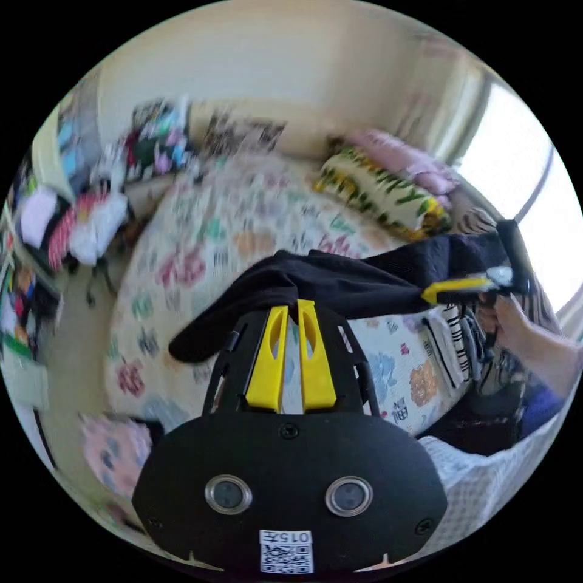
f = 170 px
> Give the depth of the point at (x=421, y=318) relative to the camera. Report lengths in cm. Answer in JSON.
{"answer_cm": 48.3}
